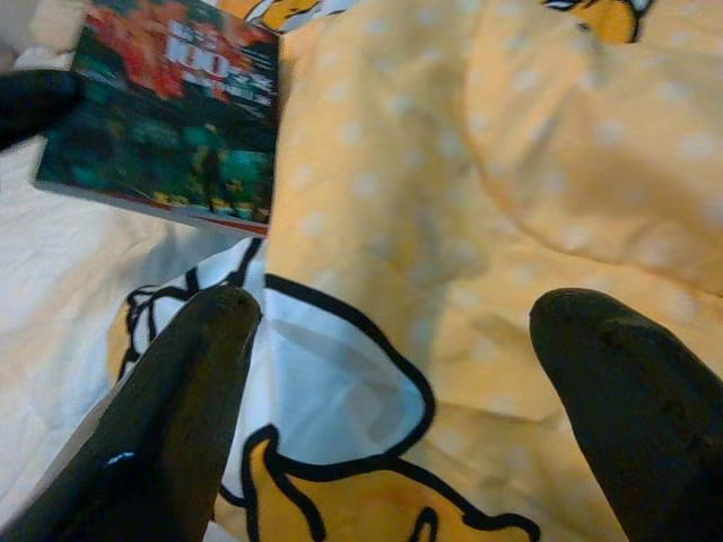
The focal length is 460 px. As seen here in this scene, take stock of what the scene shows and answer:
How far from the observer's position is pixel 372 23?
0.249 meters

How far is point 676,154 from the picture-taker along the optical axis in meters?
0.173

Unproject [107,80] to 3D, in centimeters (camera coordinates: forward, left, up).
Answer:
(23.4, 12.7, 9.6)

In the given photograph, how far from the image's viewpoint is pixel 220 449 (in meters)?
0.082

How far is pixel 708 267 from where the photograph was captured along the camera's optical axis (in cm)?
17.3

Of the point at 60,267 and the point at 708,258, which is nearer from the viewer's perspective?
the point at 708,258

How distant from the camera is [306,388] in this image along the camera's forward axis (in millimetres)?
177

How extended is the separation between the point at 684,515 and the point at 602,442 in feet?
0.058

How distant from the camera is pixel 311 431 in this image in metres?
0.175

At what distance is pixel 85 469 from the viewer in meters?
0.054

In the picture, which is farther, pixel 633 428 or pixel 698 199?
pixel 698 199

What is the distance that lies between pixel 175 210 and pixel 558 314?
0.202m

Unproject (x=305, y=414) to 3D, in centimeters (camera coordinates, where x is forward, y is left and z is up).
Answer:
(17.5, 2.0, -5.5)

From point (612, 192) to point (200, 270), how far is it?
187mm

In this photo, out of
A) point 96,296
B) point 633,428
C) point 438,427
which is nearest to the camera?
point 633,428

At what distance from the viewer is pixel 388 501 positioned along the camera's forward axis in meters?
0.186

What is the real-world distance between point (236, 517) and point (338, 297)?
9.7cm

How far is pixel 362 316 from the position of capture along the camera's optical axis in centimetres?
19.0

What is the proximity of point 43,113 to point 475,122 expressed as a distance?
0.199 metres

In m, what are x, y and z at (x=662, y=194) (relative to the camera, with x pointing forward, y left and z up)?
(0.178, -0.118, 0.029)

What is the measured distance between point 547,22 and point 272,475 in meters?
0.244

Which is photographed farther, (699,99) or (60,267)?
(60,267)

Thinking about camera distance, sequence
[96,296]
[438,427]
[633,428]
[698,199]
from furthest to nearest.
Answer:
[96,296], [438,427], [698,199], [633,428]
